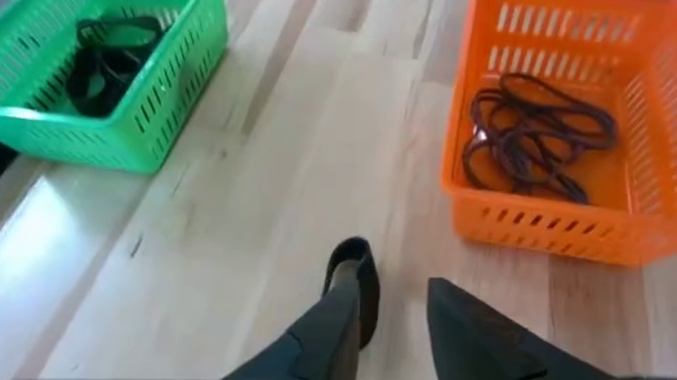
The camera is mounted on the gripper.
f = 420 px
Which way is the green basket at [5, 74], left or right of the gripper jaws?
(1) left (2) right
1
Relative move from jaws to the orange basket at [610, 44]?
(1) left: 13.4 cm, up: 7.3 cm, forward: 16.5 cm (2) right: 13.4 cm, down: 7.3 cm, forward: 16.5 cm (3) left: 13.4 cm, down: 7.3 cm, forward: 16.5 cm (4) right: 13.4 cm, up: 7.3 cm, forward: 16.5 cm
4
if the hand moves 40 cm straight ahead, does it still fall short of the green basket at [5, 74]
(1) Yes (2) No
2
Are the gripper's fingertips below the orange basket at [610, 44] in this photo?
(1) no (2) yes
2
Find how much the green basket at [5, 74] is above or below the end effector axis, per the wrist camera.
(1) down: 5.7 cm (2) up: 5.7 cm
2
